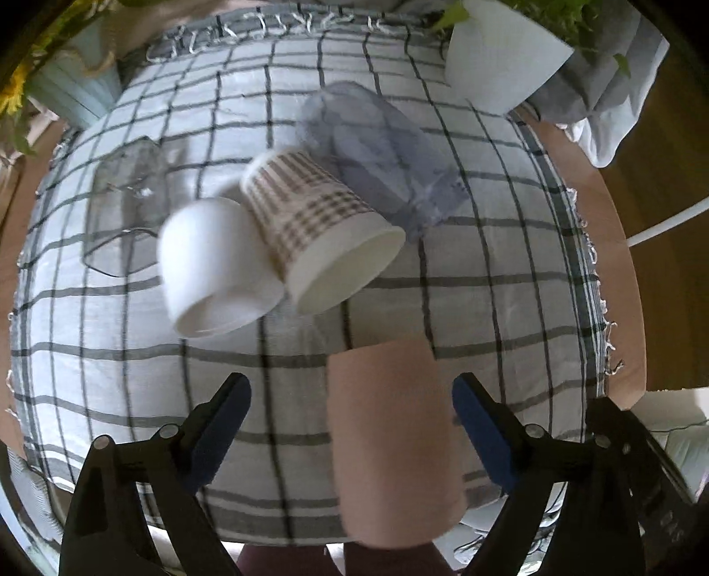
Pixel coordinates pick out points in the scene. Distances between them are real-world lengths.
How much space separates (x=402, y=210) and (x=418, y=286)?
0.061 metres

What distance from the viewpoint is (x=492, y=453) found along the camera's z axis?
0.226ft

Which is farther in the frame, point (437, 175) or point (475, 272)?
point (475, 272)

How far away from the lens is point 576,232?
0.224 meters

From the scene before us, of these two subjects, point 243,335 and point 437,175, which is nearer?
point 437,175

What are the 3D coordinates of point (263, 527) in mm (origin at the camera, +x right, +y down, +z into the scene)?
(-64, 165, 140)

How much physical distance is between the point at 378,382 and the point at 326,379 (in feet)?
0.185

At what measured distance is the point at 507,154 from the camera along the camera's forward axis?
0.771 ft

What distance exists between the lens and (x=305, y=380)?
16.7 cm

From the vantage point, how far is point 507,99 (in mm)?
225

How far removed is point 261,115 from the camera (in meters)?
0.205

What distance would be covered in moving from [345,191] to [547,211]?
0.783ft

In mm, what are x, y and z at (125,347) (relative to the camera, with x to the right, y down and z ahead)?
(-172, 36, 152)

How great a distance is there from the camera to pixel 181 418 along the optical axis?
15.0 centimetres

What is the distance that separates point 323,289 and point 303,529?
173 millimetres

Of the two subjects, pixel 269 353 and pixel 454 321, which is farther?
pixel 454 321

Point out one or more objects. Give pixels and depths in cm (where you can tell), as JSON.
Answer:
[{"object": "round wooden worktop", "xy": [616, 265]}, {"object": "checked-pattern paper cup", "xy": [319, 231], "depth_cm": 12.0}, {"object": "smoky clear square glass", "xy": [124, 208]}, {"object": "bluish clear plastic tumbler", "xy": [380, 150]}, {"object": "grey-and-white checked cloth", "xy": [487, 288], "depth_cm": 19.7}, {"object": "tall pale-pink plastic cup", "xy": [392, 443]}]

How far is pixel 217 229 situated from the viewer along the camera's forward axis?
4.72 inches
